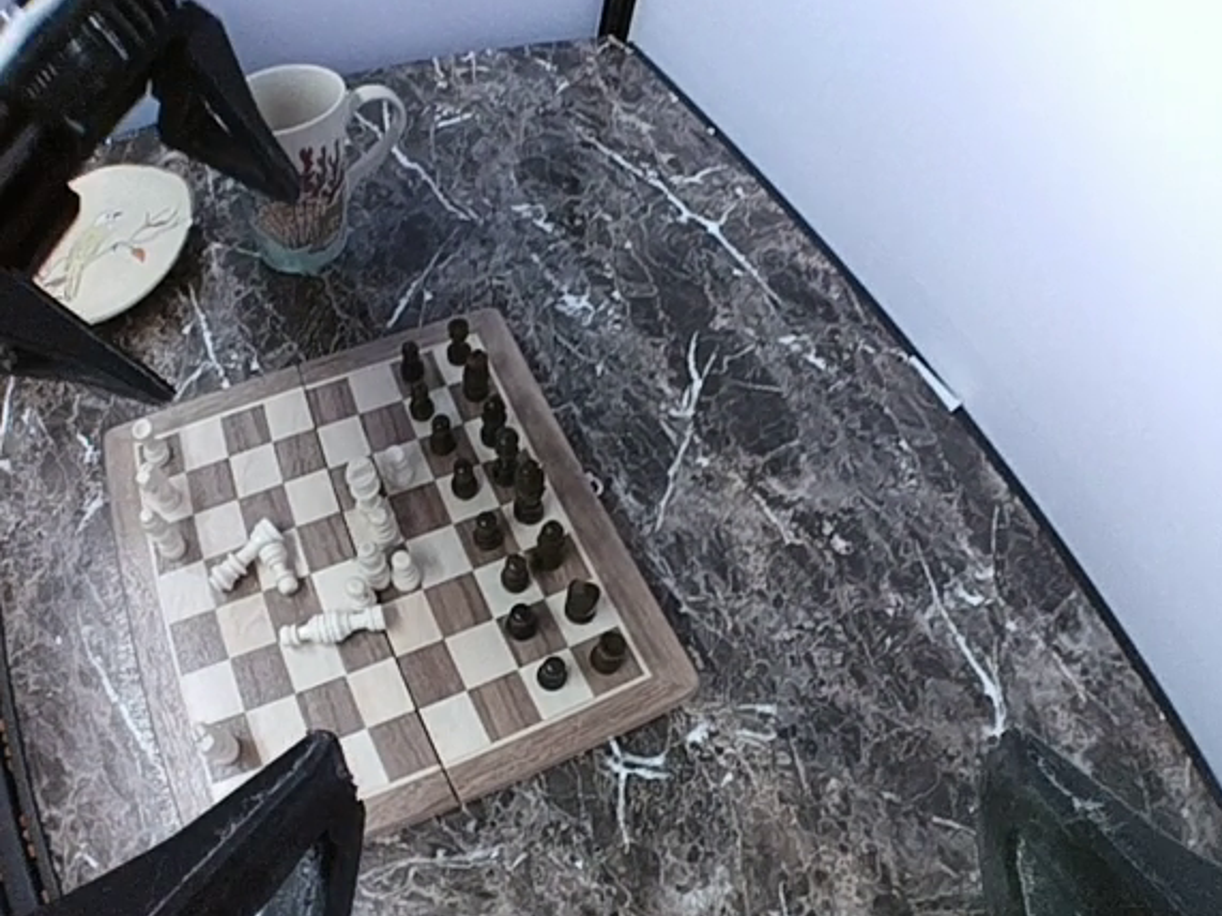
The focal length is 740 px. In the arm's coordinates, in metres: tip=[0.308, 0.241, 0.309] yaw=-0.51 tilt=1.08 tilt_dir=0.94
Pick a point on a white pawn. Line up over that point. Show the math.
White pawn: pixel (163, 533)
Where the gripper would land: (538, 843)
Offset right in the image ≈ -0.224 m
Offset up in the image ≈ 0.128 m
Image right, in the arm's axes = (cos(yaw), sin(yaw)) = (cos(-0.51), sin(-0.51)) = (0.873, -0.488)
Image up, in the arm's axes = (-sin(yaw), cos(yaw)) = (0.488, 0.873)
Move = offset right · image right + offset up · image up = -0.224 · (0.873, -0.488) + 0.128 · (0.488, 0.873) = (-0.133, 0.221) m
Target = tip + move = (0.308, 0.241) + (-0.133, 0.221) = (0.175, 0.462) m
Distance to move = √((-0.133)² + 0.221²) = 0.258 m
Lined up already (within 0.02 m)? 0.258 ≥ 0.02, so no
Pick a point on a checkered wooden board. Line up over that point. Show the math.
Checkered wooden board: pixel (435, 705)
Where the gripper would land: (538, 843)
Offset right in the image ≈ -0.059 m
Offset up in the image ≈ 0.066 m
Image right, in the arm's axes = (cos(yaw), sin(yaw)) = (cos(-0.51), sin(-0.51)) = (0.873, -0.488)
Image up, in the arm's axes = (-sin(yaw), cos(yaw)) = (0.488, 0.873)
Move = offset right · image right + offset up · image up = -0.059 · (0.873, -0.488) + 0.066 · (0.488, 0.873) = (-0.019, 0.086) m
Target = tip + move = (0.308, 0.241) + (-0.019, 0.086) = (0.289, 0.327) m
Distance to move = √((-0.019)² + 0.086²) = 0.088 m
Lined up already (within 0.02 m)? 0.088 ≥ 0.02, so no
